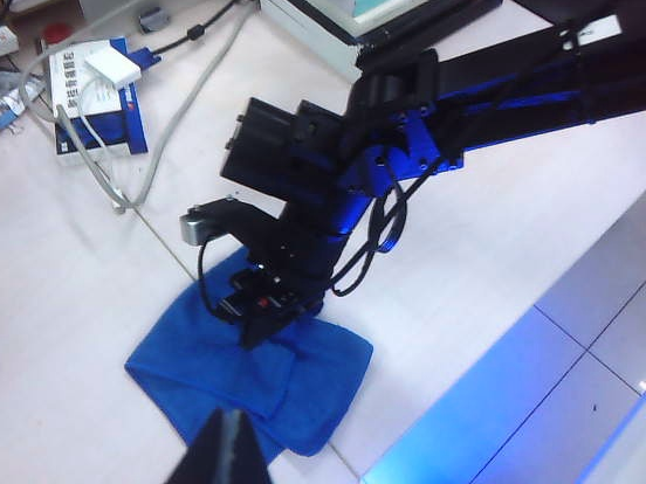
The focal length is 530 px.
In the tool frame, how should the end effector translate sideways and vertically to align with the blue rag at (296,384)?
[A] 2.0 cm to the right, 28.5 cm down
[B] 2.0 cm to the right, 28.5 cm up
[A]
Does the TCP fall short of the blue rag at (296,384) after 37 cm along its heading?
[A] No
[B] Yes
[A]
